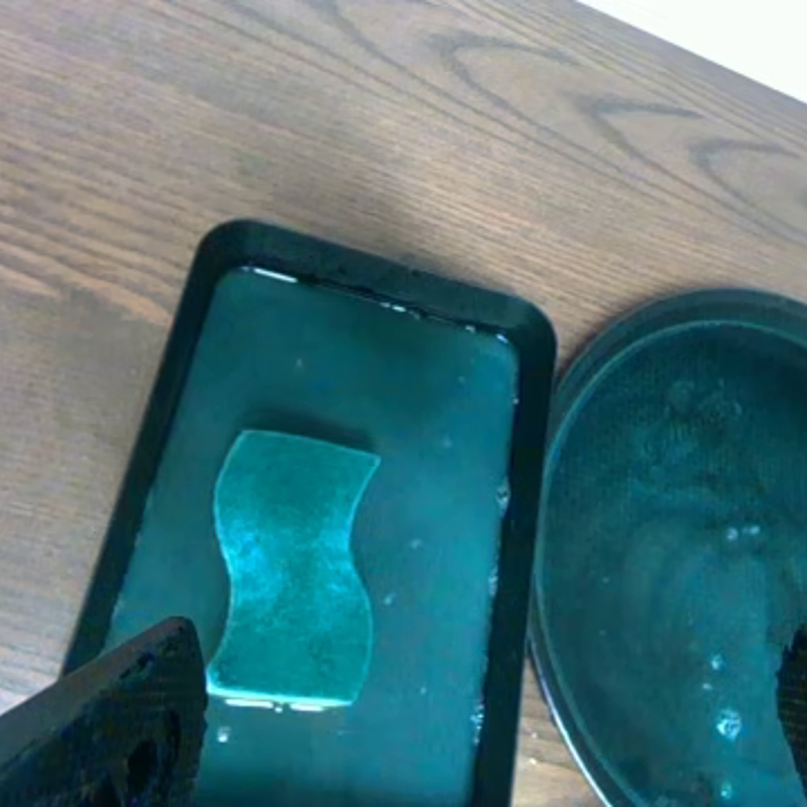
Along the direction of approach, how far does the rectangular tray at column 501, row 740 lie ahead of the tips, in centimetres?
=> Approximately 16.5 centimeters.
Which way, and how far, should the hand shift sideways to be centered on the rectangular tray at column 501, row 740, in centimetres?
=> I'd say 0.3 centimeters right.
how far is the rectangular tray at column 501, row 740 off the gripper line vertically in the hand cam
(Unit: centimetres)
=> That's 21.8 centimeters down, gripper frame.
